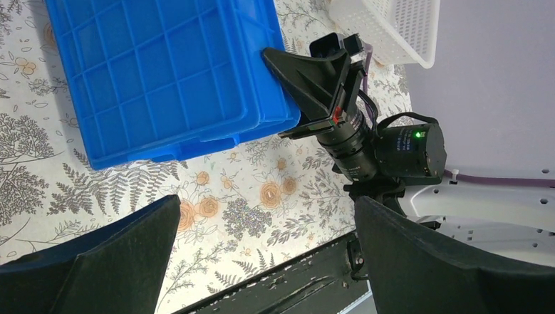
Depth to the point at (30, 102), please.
~11.9 inches
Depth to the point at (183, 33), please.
~9.0 inches
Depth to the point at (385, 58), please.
~26.0 inches
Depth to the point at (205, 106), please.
~9.1 inches
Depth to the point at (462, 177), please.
~13.7 inches
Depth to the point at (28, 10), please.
~12.2 inches
